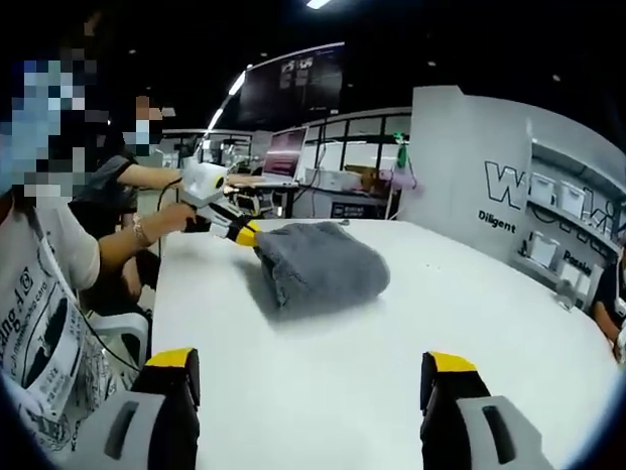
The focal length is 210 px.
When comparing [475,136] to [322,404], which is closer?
[322,404]

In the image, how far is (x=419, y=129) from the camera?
7.687 feet

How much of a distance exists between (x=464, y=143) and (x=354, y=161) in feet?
8.589

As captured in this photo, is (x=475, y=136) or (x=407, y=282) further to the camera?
(x=475, y=136)

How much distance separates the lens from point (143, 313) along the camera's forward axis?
16.07 inches

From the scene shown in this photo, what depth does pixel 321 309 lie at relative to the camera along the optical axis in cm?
27.8

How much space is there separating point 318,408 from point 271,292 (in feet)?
0.629

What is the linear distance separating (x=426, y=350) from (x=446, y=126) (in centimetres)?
287.5

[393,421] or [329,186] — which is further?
[329,186]

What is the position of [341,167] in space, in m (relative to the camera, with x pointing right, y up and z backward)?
(0.643, 1.542, -4.668)

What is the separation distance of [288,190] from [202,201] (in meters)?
0.608

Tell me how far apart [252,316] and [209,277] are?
0.411ft

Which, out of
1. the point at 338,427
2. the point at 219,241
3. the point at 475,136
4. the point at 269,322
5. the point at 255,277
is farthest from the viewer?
the point at 475,136

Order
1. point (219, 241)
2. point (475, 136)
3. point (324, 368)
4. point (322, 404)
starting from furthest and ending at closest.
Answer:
point (475, 136) > point (219, 241) > point (324, 368) > point (322, 404)

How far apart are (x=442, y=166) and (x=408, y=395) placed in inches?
108.35

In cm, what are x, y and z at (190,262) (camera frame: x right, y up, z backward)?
(-23.8, -5.0, -35.9)

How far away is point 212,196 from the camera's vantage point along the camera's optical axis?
1.129ft

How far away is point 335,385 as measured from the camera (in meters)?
0.158

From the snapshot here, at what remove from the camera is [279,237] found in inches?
12.74

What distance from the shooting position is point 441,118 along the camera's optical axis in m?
2.087

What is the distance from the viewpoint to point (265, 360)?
0.587 ft

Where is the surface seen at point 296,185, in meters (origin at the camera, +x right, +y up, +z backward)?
(-0.064, 0.201, -0.837)

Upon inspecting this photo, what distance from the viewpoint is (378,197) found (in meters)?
2.686
